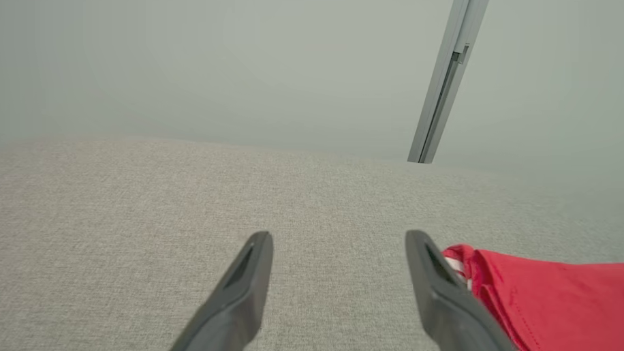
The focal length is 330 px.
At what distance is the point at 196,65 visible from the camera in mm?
689

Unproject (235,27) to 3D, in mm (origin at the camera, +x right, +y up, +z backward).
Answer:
(-136, 267, -659)

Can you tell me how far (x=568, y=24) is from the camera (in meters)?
0.65

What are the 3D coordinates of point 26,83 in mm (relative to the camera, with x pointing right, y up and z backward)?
(-540, 173, -696)

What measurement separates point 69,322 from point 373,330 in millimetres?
179

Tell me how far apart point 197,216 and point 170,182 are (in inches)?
2.80

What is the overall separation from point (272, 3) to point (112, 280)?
56.4 centimetres

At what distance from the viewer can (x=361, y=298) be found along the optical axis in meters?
0.22

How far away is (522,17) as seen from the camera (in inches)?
25.68

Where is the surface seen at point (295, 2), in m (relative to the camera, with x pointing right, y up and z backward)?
(-0.026, 0.308, -0.641)

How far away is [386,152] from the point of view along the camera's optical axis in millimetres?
778

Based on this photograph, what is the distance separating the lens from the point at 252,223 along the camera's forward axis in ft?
0.95

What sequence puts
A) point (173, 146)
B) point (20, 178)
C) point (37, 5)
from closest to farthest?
point (20, 178) < point (173, 146) < point (37, 5)

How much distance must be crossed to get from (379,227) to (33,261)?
0.26 m

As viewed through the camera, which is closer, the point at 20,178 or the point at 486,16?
the point at 20,178

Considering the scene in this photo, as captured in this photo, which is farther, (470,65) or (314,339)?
(470,65)

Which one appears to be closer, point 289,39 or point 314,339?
point 314,339

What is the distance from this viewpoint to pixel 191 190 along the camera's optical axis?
1.084 feet

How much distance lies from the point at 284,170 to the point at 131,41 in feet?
1.52

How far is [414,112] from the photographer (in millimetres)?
740

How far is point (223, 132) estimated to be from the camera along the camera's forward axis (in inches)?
29.63

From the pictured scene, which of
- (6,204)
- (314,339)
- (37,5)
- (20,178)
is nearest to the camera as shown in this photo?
(314,339)

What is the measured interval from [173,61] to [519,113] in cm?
73.9
